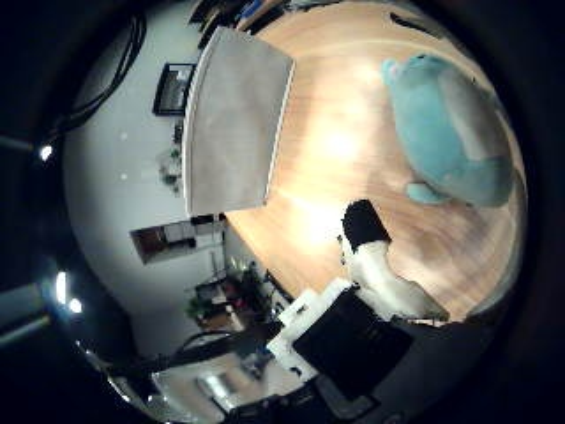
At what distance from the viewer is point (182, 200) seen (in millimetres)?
2075

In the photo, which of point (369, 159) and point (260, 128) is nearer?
point (369, 159)

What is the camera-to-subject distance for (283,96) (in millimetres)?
195

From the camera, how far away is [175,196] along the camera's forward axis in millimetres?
1953

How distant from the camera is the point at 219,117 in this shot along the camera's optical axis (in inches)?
6.03

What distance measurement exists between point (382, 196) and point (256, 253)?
334 mm

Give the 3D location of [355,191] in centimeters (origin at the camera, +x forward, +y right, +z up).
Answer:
(14.9, 8.9, 2.1)

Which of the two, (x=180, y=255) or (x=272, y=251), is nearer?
(x=272, y=251)

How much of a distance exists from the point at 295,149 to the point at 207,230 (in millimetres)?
3053

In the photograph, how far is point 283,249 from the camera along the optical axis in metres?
0.270

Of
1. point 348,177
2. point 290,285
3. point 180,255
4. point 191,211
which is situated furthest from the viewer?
point 180,255

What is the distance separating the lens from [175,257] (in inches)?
95.16

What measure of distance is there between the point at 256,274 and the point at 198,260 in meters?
1.815

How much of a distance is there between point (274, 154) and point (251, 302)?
2.542 m

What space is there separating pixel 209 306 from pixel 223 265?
6.936 feet

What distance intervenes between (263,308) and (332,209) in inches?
105.22

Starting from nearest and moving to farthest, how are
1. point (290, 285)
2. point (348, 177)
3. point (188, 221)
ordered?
point (348, 177)
point (290, 285)
point (188, 221)

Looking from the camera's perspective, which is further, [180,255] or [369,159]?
[180,255]

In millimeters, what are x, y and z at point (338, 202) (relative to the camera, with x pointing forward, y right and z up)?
(168, 73, 9)

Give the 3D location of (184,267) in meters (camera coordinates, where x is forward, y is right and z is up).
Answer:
(2.636, -2.407, -1.447)

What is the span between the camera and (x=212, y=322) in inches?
71.61

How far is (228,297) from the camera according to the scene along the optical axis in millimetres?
1792

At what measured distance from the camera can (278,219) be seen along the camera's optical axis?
269mm
